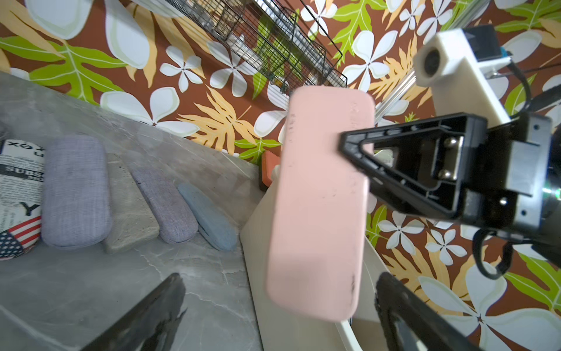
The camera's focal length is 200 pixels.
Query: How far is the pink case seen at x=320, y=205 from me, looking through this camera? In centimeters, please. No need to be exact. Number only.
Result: 14
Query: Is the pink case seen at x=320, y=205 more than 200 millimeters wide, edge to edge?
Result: No
